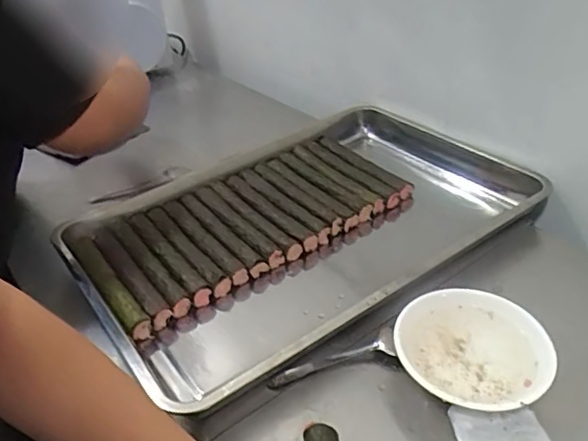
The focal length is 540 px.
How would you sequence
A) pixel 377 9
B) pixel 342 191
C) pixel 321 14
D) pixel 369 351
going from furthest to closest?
pixel 321 14 > pixel 377 9 > pixel 342 191 > pixel 369 351

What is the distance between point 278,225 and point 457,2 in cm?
40.4

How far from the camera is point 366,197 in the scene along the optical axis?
2.508 feet

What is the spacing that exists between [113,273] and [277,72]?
0.760 meters

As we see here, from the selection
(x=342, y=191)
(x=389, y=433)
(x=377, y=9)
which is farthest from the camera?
(x=377, y=9)

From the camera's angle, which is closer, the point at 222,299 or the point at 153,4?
the point at 222,299

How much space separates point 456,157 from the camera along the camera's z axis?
0.822 m

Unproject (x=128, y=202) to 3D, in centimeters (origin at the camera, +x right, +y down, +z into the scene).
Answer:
(-24.6, -2.7, 80.0)

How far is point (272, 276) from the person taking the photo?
0.692 metres

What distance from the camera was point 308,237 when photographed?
697mm

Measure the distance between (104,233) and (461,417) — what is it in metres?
0.510

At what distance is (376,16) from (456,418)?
2.327ft

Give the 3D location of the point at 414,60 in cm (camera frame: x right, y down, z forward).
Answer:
(20.6, -27.3, 91.3)

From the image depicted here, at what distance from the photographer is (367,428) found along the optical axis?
49.4 cm

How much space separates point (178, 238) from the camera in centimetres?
72.3

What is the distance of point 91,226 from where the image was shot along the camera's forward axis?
0.752 meters

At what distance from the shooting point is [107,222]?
2.483 feet

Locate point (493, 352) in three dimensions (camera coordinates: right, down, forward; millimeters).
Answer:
(195, 129, 524)

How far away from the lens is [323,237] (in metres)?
0.713

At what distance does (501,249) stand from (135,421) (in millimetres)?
532

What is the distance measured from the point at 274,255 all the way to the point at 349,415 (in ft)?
0.774

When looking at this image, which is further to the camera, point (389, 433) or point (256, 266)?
point (256, 266)
